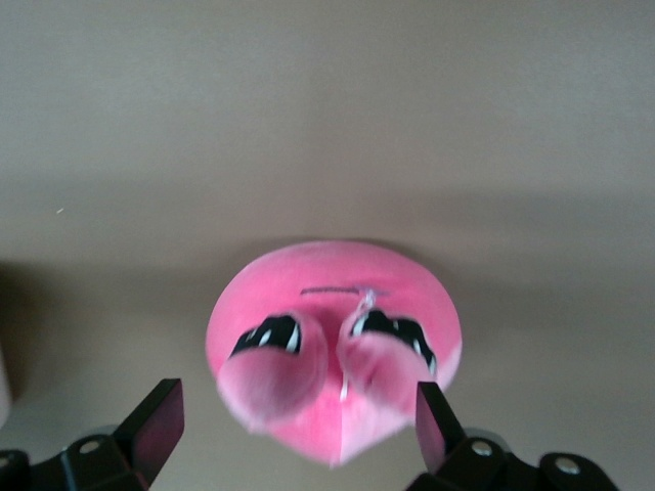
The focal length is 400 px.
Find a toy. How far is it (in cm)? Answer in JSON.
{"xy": [303, 321], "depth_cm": 24.5}
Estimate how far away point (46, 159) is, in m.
0.335
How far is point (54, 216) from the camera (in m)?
0.349
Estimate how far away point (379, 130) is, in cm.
31.2
